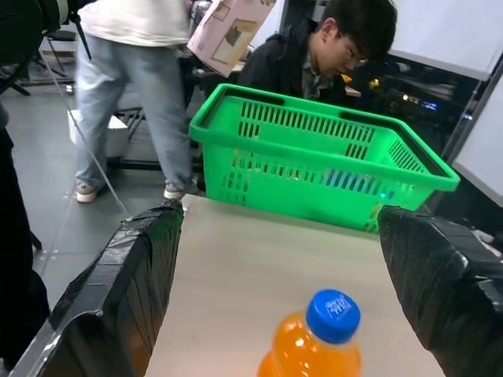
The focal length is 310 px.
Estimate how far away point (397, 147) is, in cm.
60.9
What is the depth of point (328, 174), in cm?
47.5
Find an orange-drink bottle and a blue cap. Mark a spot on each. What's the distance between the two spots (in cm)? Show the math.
Orange-drink bottle: pixel (315, 345), depth ≈ 18.1 cm
Blue cap: pixel (332, 316), depth ≈ 17.5 cm
Offset in the image plane ≈ 2.1 cm
Depth offset = 18.1 − 17.5 = 0.6 cm
Straight-line distance = √(offset in the image plane² + depth offset²) = √(2.1² + 0.6²) = 2.2 cm
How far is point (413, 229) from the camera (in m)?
0.083
